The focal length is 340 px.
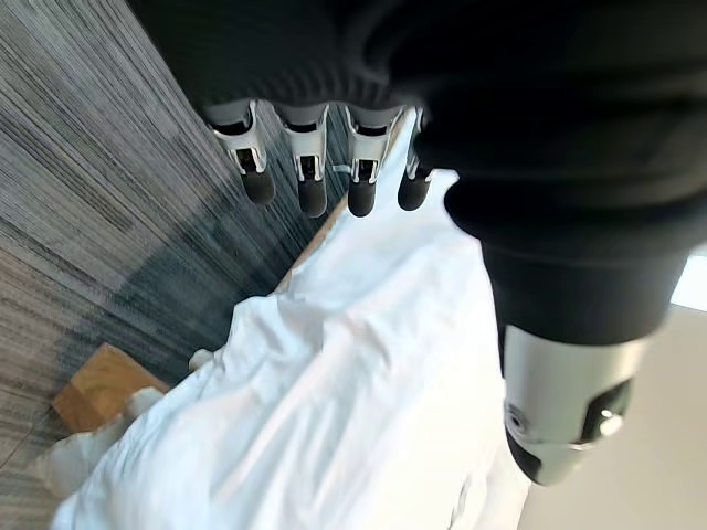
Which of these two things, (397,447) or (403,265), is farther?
(403,265)

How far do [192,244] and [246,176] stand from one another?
0.656 meters

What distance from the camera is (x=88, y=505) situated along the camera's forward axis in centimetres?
42.0

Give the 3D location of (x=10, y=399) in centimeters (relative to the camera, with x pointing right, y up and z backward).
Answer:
(-55.8, -18.3, -54.8)

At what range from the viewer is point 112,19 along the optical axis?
0.524m

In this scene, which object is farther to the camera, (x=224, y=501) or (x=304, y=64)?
(x=224, y=501)

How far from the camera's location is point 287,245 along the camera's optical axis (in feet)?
3.176

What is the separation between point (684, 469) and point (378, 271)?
134.7cm

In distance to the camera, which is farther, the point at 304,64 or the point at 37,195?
the point at 37,195

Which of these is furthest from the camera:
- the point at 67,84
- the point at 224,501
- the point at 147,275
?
the point at 147,275

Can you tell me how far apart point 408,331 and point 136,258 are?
0.533 metres

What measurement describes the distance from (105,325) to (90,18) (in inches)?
19.41

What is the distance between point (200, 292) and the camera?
0.785 meters

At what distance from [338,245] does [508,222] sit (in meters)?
0.507

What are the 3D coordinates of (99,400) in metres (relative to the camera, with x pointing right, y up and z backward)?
(-0.429, -0.191, -0.574)

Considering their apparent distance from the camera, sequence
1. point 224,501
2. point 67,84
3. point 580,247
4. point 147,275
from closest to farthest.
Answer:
point 580,247, point 224,501, point 67,84, point 147,275

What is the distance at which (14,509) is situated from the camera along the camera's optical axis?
1.924 ft

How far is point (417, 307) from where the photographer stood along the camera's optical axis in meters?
0.477

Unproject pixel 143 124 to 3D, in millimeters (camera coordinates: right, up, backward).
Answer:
(-374, 278, -599)

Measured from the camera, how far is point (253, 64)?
7.7 cm

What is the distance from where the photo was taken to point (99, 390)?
23.04 inches

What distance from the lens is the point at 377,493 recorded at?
39.4 centimetres

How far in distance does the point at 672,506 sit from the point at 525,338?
5.078 feet
